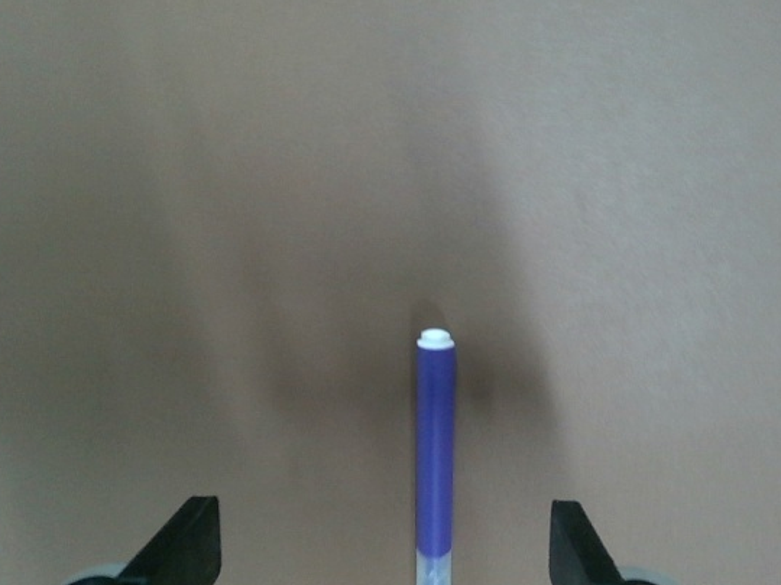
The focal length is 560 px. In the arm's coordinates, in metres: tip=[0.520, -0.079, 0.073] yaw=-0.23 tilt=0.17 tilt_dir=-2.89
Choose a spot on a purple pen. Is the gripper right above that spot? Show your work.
Purple pen: at (436, 344)
Spot straight below the gripper: (422, 424)
Gap right in the picture ≈ 0.006 m
Gap up in the picture ≈ 0.033 m
Picture right, in the arm's axes = (cos(yaw), sin(yaw)) = (cos(-0.23), sin(-0.23)) = (0.974, -0.228)
Picture up, in the arm's axes = (-sin(yaw), cos(yaw)) = (0.228, 0.974)
Move = gap right · picture right + gap up · picture up = 0.006 · (0.974, -0.228) + 0.033 · (0.228, 0.974) = (0.013, 0.031) m
Target = tip + move = (0.520, -0.079) + (0.013, 0.031) = (0.533, -0.048) m
Distance to move = √(0.013² + 0.031²) = 0.034 m
Lined up (within 0.02 m)? 0.034 ≥ 0.02, so no
